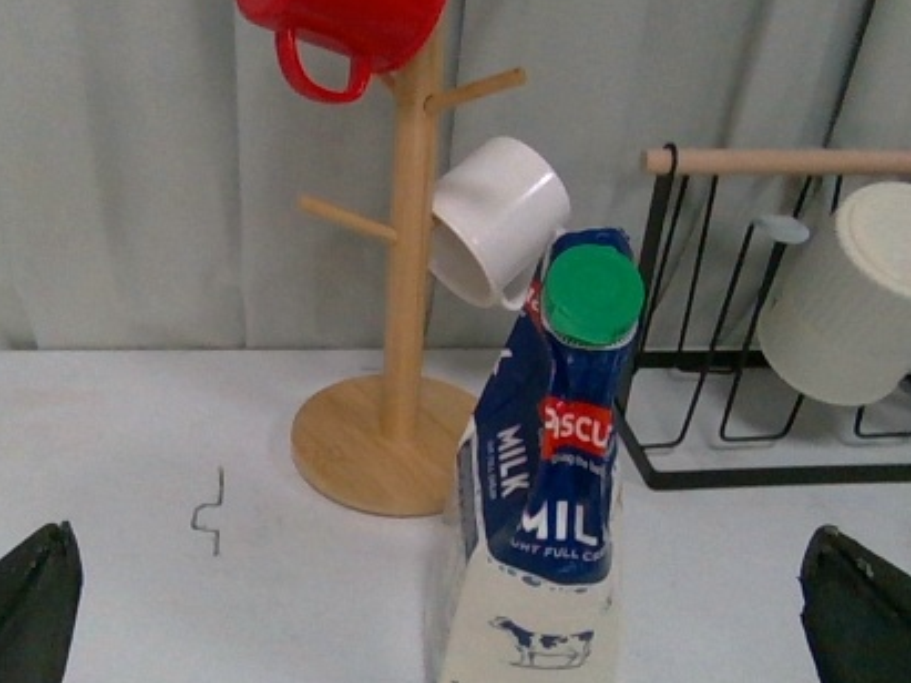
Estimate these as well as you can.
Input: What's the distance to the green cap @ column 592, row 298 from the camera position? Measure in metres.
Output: 0.266
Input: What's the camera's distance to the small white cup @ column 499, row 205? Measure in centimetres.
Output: 45.0
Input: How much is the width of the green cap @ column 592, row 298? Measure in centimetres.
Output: 3.0
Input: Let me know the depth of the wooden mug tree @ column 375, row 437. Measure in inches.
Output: 20.3
